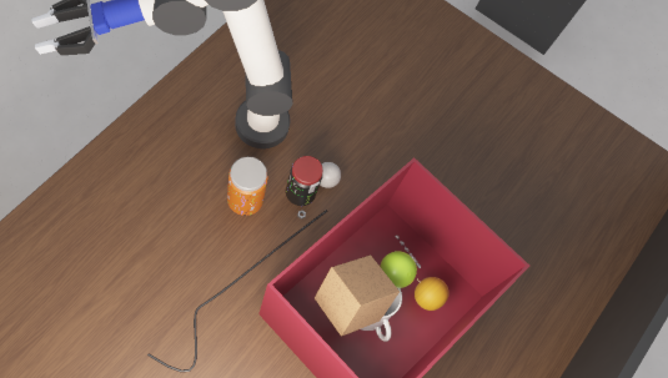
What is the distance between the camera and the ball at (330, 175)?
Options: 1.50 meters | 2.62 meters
1.50 meters
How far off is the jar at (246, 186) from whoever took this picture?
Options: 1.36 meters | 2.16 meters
1.36 meters
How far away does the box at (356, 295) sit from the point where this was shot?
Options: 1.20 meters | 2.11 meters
1.20 meters
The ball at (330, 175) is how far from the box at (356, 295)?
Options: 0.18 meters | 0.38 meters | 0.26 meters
0.38 meters
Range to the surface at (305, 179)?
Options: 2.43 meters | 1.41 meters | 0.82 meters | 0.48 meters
1.41 meters
